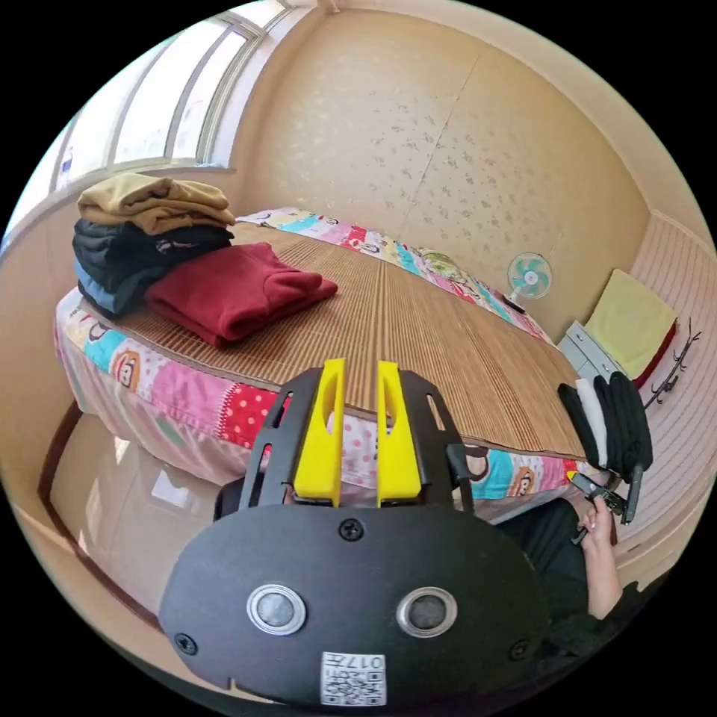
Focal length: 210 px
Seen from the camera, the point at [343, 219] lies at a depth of 193 centimeters.
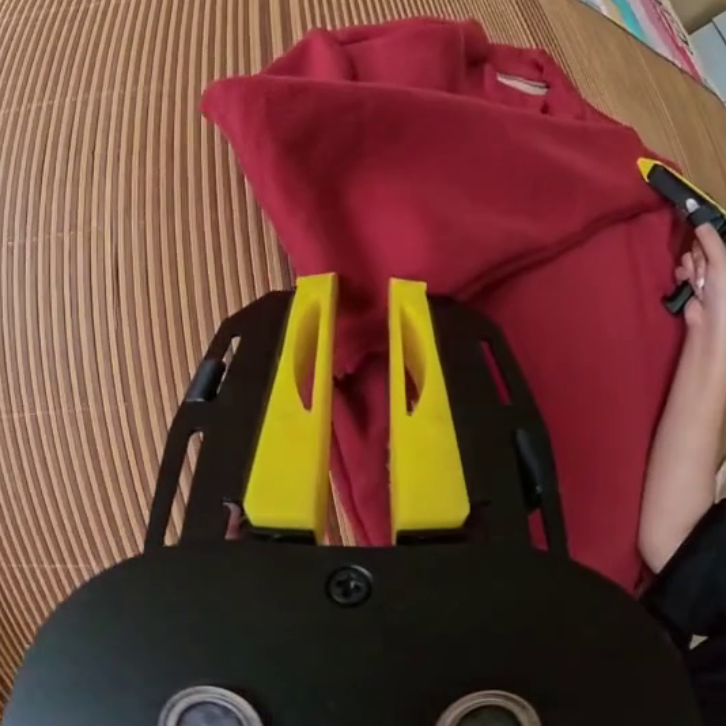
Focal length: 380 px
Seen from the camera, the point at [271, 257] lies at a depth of 29 centimeters.
